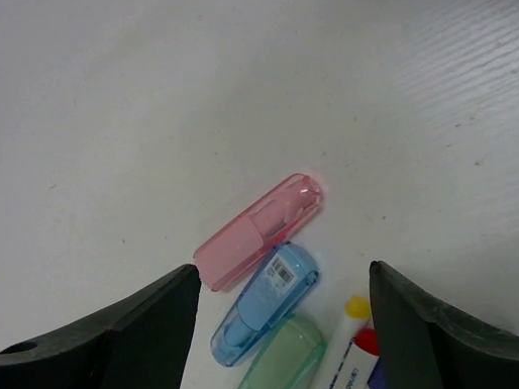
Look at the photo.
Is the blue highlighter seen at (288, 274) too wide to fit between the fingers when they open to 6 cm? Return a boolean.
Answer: False
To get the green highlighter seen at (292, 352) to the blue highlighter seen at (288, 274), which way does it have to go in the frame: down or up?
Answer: Up
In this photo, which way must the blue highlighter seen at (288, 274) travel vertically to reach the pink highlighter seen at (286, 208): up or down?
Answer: Up
